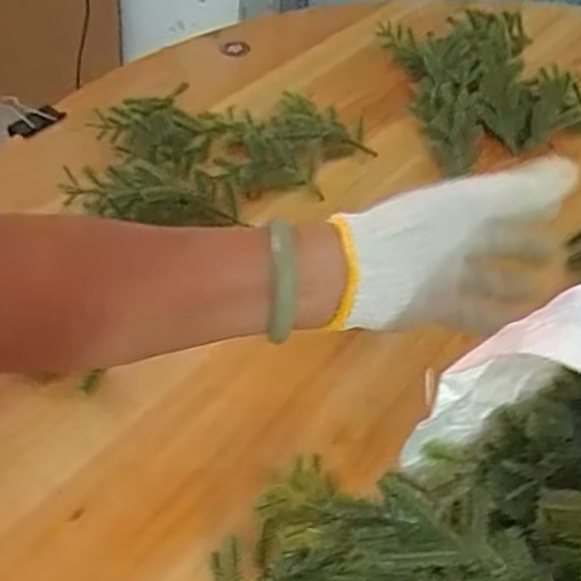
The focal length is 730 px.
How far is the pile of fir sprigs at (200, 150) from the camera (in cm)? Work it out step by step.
Opposite edges: (97, 135), (375, 156)
Physical size ~ 24.6 cm
Size in pixels = sqrt((375 - 97)**2 + (156 - 135)**2) = 279 px
Depth = focal length * physical size / size in pixels = 730 * 24.6 / 279 = 64.4 cm
